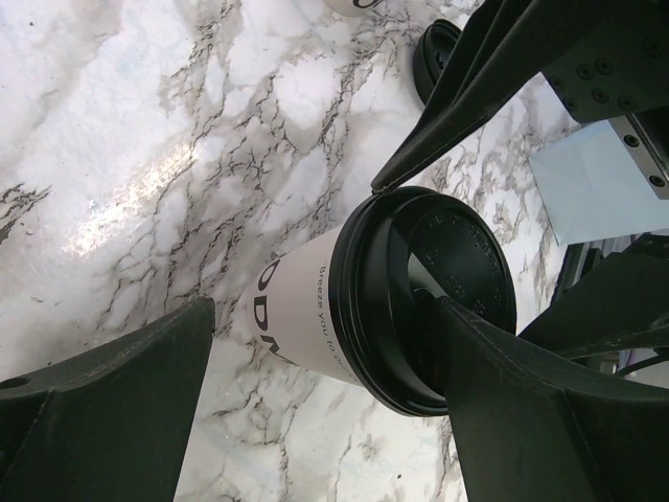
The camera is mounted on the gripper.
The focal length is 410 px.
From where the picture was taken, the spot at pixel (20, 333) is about 17 centimetres away.
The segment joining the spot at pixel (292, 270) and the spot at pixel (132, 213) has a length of 9 centimetres.
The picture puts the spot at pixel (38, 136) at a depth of 18 centimetres.
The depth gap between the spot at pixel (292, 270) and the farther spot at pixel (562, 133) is 35 centimetres.
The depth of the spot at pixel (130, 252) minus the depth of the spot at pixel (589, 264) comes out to -31 centimetres.
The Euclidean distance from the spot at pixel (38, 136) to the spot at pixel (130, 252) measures 6 centimetres.
